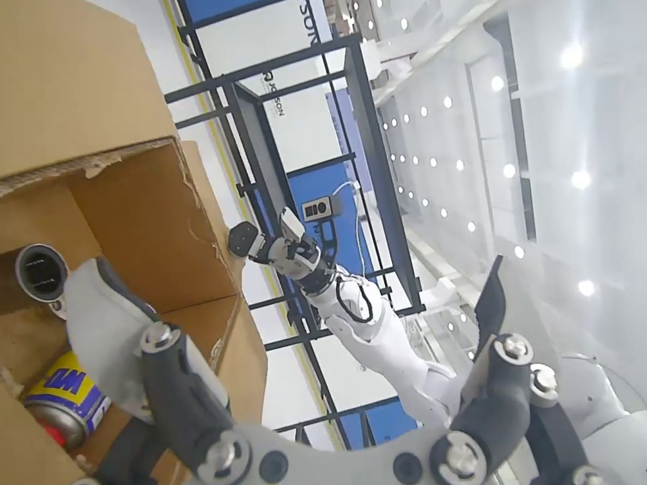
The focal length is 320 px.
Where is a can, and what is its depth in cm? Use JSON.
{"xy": [66, 395], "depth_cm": 23.1}
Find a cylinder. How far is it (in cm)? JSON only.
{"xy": [41, 270], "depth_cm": 25.0}
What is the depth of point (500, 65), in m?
4.053
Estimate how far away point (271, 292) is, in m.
3.300
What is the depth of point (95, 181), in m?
0.359
